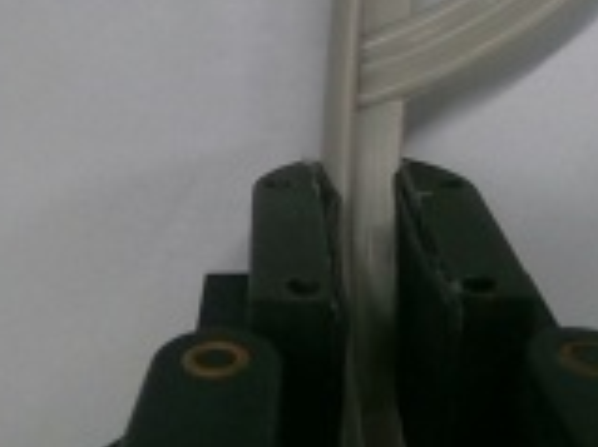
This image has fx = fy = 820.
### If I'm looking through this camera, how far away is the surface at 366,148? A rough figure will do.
0.09m.

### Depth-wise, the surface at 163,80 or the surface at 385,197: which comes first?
The surface at 385,197.

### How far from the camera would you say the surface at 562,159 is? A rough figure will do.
0.10m.

